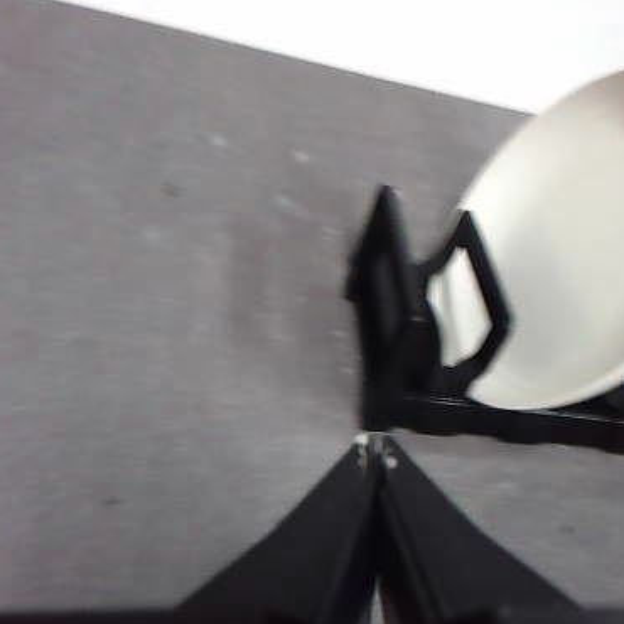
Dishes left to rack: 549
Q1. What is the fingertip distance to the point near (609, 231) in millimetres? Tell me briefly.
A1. Around 316 mm to the point near (609, 231).

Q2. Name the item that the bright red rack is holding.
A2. The rack is black, not red, and it is holding a pale round dish that looks like a plate.

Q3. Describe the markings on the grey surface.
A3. Faint pale smudges and small specks

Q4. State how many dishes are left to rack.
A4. There are 549 dishes left to rack.

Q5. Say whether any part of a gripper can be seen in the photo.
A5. Yes, it can.

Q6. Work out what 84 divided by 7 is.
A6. 84 divided by 7 is 12.

